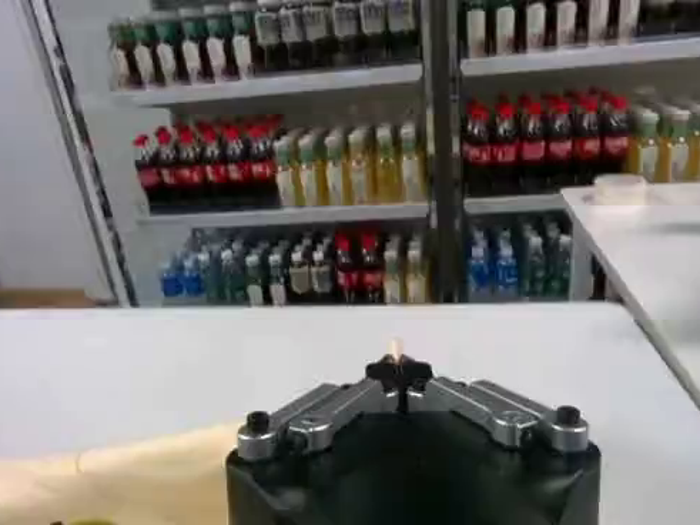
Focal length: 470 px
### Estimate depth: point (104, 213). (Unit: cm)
Looks like 140.0 centimetres.

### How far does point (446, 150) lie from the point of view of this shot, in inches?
Depth: 45.1 inches.

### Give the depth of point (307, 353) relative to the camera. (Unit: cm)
Depth: 52.7 centimetres.

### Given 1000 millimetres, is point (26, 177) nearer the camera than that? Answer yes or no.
no

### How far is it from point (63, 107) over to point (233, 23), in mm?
1194 millimetres

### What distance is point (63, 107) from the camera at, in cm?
About 209.2 centimetres.

